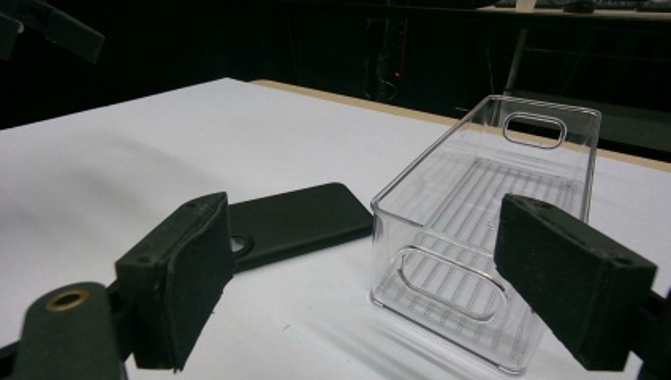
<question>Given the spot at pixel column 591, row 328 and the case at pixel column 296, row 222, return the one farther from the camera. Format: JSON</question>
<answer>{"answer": "case at pixel column 296, row 222"}</answer>
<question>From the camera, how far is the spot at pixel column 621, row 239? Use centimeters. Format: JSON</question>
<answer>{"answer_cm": 27.3}</answer>
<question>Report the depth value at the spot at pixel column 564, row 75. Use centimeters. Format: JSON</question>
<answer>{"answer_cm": 148.0}</answer>
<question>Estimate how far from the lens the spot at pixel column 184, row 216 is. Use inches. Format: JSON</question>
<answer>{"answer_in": 3.1}</answer>
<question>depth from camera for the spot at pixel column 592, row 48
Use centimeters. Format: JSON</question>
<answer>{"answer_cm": 139.1}</answer>
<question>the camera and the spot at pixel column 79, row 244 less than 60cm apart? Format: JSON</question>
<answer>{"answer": true}</answer>
